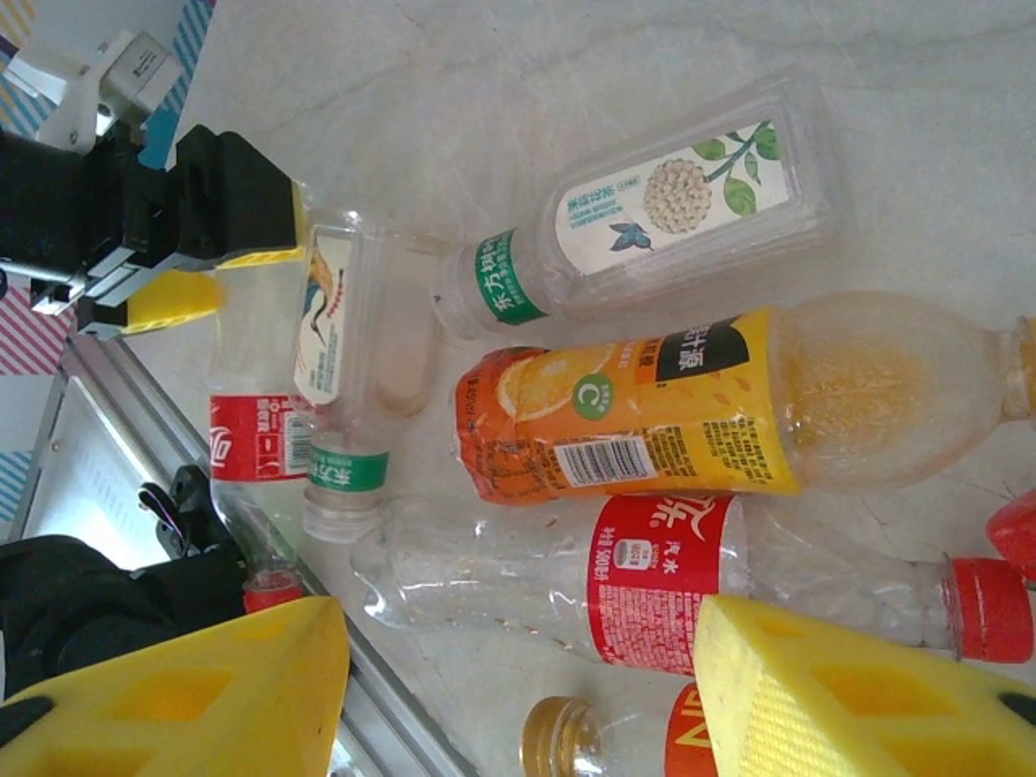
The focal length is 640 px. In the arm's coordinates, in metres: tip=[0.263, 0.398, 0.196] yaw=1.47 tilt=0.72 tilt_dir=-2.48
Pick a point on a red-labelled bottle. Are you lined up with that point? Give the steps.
Red-labelled bottle: pixel (680, 583)
Where the gripper would land if lowered vertically: (743, 502)
Gap right in the image ≈ -0.016 m
Gap up in the image ≈ -0.025 m
Image right, in the arm's axes = (cos(yaw), sin(yaw)) = (cos(1.47), sin(1.47)) = (0.101, 0.995)
Image up, in the arm's axes = (-sin(yaw), cos(yaw)) = (-0.995, 0.101)
Move = gap right * image right + gap up * image up = -0.016 * (0.101, 0.995) + (-0.025) * (-0.995, 0.101) = (0.023, -0.018) m
Goal = tip + move = (0.263, 0.398) + (0.023, -0.018) = (0.286, 0.380) m
Distance to move = sqrt(0.023^2 + (-0.018)^2) = 0.029 m
Lined up (within 0.02 m)? 0.029 >= 0.02, so no
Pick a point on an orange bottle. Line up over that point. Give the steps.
Orange bottle: pixel (730, 413)
Where the gripper would land if lowered vertically: (743, 502)
Gap right in the image ≈ 0.003 m
Gap up in the image ≈ 0.030 m
Image right, in the arm's axes = (cos(yaw), sin(yaw)) = (cos(1.47), sin(1.47)) = (0.101, 0.995)
Image up, in the arm's axes = (-sin(yaw), cos(yaw)) = (-0.995, 0.101)
Move = gap right * image right + gap up * image up = 0.003 * (0.101, 0.995) + 0.030 * (-0.995, 0.101) = (-0.030, 0.006) m
Goal = tip + move = (0.263, 0.398) + (-0.030, 0.006) = (0.233, 0.404) m
Distance to move = sqrt((-0.030)^2 + 0.006^2) = 0.031 m
Lined up before the move (within 0.02 m)? 0.031 >= 0.02, so no
